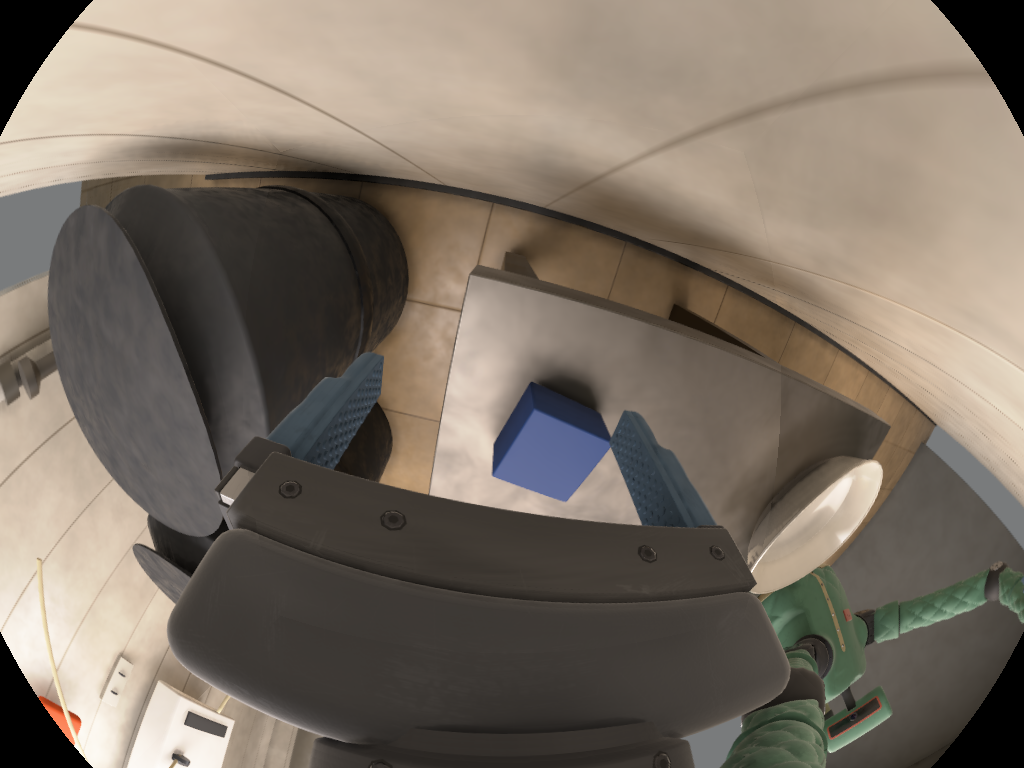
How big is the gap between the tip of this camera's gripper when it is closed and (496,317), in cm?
11.5

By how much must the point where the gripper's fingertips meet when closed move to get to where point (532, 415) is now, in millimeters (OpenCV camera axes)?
(18, 14, 84)

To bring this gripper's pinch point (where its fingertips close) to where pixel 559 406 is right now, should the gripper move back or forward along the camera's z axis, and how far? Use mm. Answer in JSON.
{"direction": "forward", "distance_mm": 104}

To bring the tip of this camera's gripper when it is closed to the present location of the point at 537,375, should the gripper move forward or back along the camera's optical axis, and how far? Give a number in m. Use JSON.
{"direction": "forward", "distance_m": 0.120}

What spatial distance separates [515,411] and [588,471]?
7.6 centimetres

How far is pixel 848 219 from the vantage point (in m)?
0.118

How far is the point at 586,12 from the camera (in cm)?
6.4

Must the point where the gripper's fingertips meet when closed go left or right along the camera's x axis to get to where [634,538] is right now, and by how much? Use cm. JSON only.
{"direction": "right", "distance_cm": 3.0}

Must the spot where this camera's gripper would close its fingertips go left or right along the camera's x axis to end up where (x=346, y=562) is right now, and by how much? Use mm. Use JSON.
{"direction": "left", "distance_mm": 23}

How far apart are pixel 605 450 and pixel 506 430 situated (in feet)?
0.265

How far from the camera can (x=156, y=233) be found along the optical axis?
8.69 inches

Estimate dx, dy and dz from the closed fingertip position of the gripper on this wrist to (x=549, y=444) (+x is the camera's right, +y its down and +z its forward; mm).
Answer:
(31, 36, 95)

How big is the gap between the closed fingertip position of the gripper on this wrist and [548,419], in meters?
0.092

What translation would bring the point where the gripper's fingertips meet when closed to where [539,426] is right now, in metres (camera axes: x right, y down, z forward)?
(0.023, 0.022, 0.088)

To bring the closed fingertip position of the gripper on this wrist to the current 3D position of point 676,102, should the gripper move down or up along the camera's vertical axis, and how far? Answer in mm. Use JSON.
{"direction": "up", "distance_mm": 140}

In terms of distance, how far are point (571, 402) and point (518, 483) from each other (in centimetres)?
7.8

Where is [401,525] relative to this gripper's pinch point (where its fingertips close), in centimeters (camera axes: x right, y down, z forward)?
(-1.5, 1.6, -9.8)

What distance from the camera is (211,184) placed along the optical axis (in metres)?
0.781

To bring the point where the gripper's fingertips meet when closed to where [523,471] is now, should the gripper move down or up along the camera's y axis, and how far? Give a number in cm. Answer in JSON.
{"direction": "down", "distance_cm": 5.9}

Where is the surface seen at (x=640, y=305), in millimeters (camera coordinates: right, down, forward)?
(420, -256, 1046)
